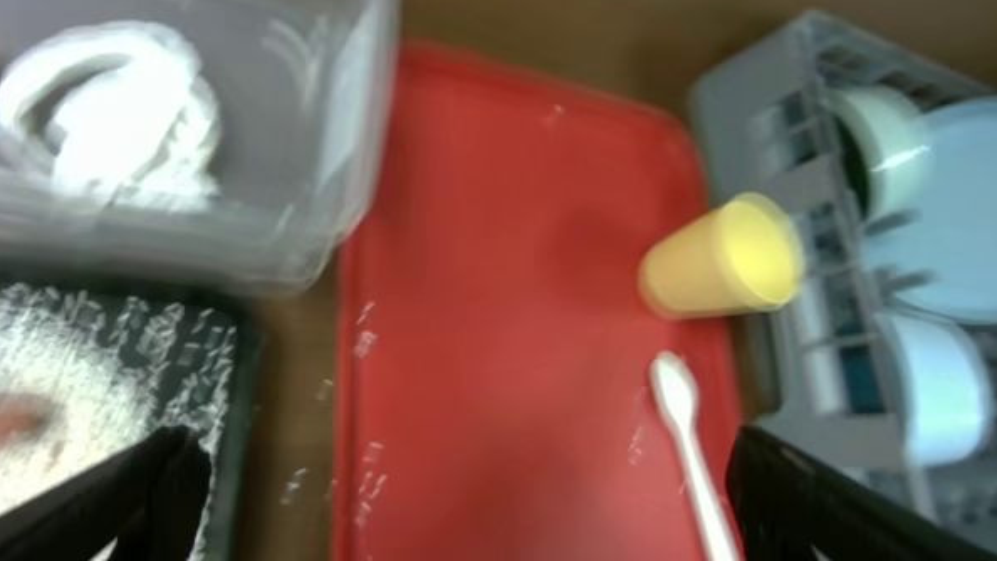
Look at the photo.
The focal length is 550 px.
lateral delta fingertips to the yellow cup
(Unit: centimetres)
15.4 centimeters to the right.
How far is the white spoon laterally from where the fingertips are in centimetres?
14.7 centimeters to the right.
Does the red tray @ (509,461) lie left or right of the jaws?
Right.
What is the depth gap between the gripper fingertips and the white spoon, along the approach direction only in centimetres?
Around 24.5 centimeters.
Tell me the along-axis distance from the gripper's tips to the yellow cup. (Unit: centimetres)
Around 22.0 centimeters.
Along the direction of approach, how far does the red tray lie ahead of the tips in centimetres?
Around 17.0 centimeters.
